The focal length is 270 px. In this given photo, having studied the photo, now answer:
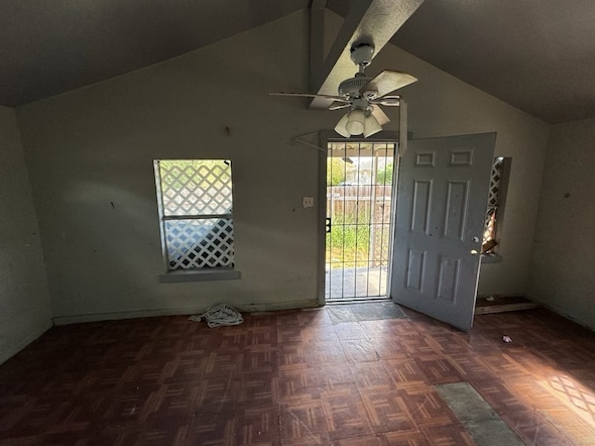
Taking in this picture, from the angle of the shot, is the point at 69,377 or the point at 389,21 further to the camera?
the point at 69,377

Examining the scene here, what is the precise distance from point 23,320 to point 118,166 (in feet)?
5.37

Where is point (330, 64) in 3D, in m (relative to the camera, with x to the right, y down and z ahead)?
(0.24, -1.15, 1.93)

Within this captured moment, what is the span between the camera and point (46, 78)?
2173 mm

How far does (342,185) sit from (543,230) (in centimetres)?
250

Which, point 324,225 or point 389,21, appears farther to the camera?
point 324,225

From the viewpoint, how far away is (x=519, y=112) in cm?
304

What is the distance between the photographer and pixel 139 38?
83.4 inches

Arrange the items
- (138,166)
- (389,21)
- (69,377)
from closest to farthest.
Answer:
1. (389,21)
2. (69,377)
3. (138,166)

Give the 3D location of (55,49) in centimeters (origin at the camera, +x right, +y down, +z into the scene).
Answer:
(-166, -119, 188)

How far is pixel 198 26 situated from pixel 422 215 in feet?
9.04

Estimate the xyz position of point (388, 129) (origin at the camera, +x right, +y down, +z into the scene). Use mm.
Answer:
(1004, -1025, 2930)

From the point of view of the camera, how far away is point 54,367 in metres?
2.29

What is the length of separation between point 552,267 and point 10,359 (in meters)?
5.55

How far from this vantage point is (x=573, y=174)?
2.87 metres

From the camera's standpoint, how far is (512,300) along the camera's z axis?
3.37m

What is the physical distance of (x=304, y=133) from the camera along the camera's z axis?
2.84m

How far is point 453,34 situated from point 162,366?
12.2 ft

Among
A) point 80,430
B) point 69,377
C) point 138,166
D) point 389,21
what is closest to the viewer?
point 389,21

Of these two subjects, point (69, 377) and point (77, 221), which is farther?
point (77, 221)

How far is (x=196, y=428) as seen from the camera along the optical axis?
174 centimetres

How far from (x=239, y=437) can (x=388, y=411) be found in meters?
0.98

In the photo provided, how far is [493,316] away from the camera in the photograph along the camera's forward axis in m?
2.99
